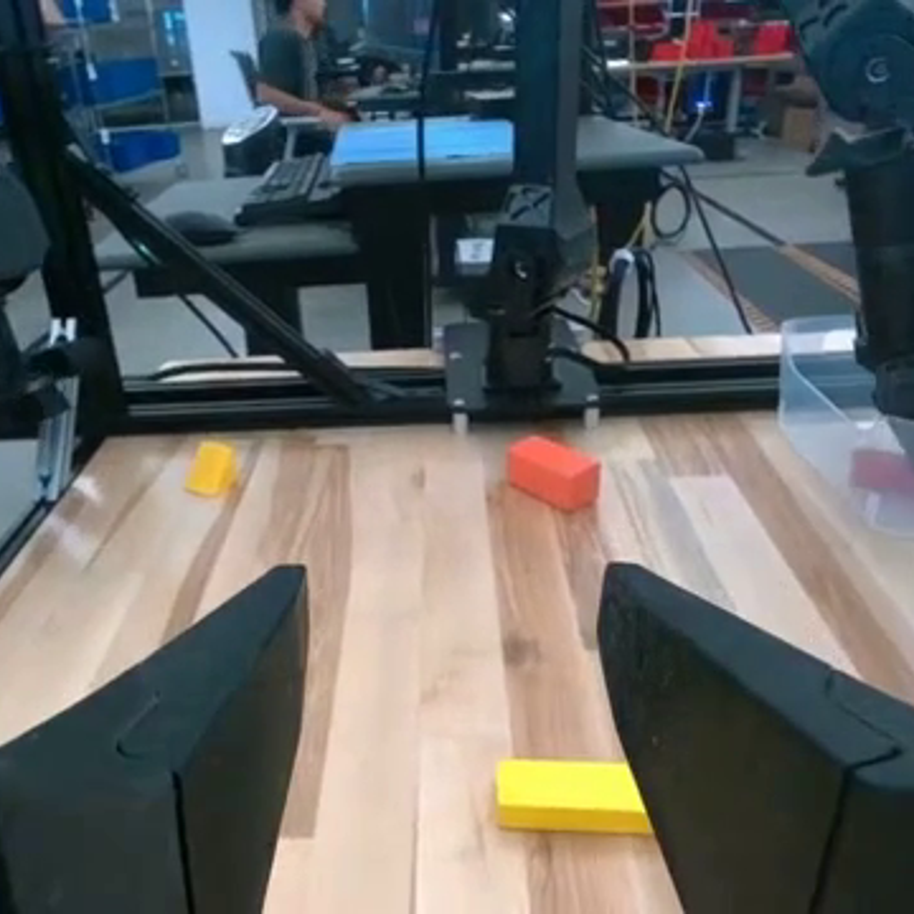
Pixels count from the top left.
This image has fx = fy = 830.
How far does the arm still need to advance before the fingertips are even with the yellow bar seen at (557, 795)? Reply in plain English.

Looks like 0.173 m.

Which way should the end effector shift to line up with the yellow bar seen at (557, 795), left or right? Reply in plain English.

That's right.

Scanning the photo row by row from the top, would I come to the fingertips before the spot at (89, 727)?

Yes.

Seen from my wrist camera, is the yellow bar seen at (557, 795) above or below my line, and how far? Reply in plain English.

Just 0.192 m down.

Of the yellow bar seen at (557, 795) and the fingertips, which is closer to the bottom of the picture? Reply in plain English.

The yellow bar seen at (557, 795) is nearer the bottom of the picture than the fingertips.

